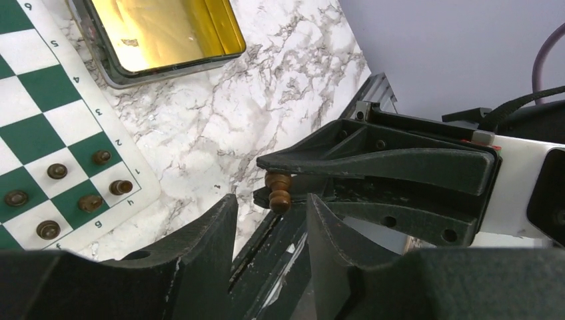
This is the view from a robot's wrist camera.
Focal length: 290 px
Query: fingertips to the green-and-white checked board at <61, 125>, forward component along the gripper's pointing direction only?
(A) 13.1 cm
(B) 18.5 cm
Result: A
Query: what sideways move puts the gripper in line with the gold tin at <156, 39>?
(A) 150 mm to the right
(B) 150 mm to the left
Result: B
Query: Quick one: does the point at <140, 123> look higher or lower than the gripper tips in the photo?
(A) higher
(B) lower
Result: A
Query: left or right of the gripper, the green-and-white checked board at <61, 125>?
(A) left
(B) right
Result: A
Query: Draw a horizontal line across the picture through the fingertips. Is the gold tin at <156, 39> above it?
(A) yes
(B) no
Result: A
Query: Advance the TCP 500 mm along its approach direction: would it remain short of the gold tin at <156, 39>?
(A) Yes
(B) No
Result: B
